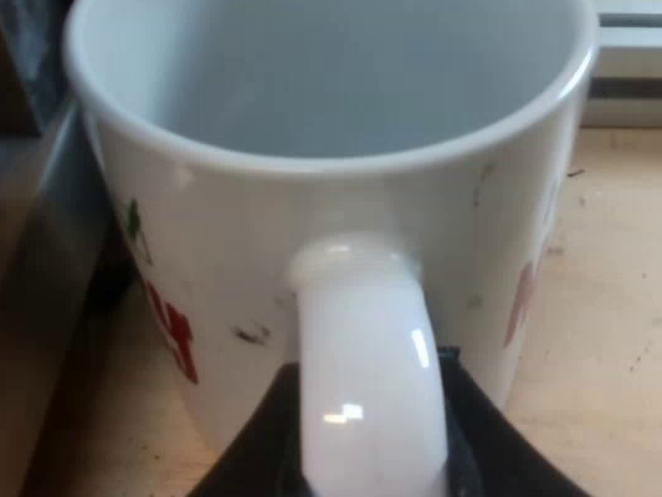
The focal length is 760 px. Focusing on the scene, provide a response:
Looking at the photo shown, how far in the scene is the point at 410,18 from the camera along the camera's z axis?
0.500 feet

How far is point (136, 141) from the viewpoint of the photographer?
103 millimetres

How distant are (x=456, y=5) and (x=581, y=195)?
0.335 ft

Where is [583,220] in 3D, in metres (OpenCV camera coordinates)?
(0.074, -0.008, 0.221)

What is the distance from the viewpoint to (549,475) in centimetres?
7.4

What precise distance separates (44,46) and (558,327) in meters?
0.14

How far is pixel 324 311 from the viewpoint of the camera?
95mm

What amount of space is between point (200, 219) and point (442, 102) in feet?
0.25

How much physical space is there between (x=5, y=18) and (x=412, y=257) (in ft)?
0.32

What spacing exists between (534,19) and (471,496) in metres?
0.09

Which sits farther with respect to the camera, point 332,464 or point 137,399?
point 137,399

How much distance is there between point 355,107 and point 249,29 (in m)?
0.03

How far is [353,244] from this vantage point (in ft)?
0.34

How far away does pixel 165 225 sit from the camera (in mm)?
111

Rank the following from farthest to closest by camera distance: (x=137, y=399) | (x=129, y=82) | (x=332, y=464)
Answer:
(x=137, y=399), (x=129, y=82), (x=332, y=464)

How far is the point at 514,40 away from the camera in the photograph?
0.14 m

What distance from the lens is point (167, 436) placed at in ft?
0.57

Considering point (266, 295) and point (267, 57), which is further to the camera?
point (267, 57)

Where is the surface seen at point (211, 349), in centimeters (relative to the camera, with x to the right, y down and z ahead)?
(-2.0, 1.7, 12.9)

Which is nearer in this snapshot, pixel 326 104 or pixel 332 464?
pixel 332 464

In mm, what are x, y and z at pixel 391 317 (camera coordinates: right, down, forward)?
(8, 9, 93)

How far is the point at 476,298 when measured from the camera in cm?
12.3

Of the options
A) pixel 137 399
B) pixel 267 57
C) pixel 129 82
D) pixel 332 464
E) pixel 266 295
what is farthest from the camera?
pixel 137 399
